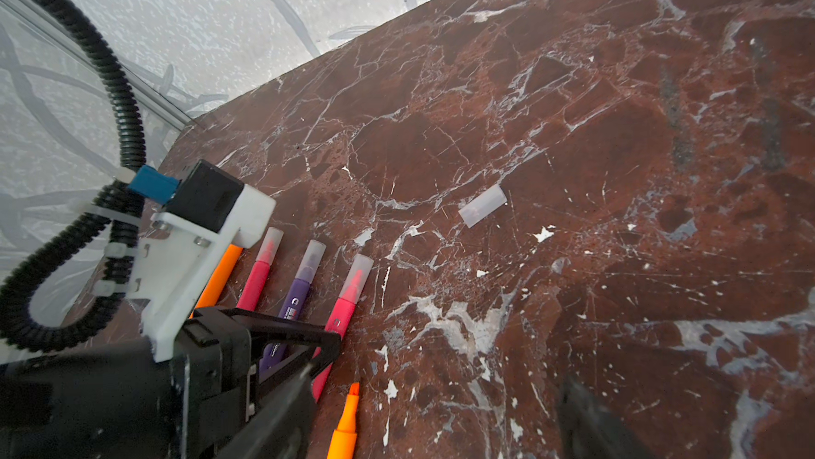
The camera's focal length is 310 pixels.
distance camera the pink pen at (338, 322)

23.7 centimeters.

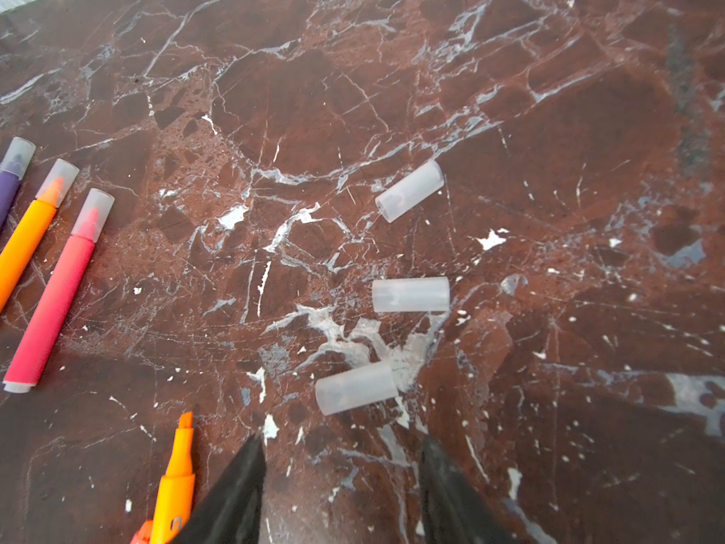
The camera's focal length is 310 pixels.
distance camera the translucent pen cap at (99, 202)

22.8 centimeters.

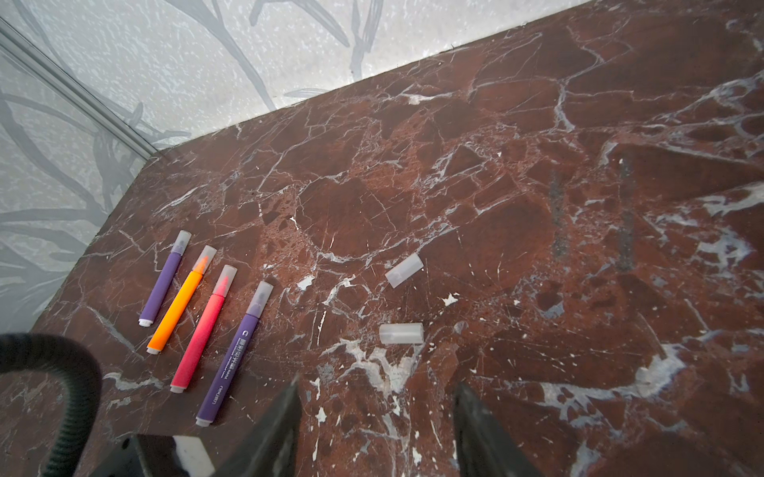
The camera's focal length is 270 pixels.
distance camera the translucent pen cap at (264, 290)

30.3 centimeters.

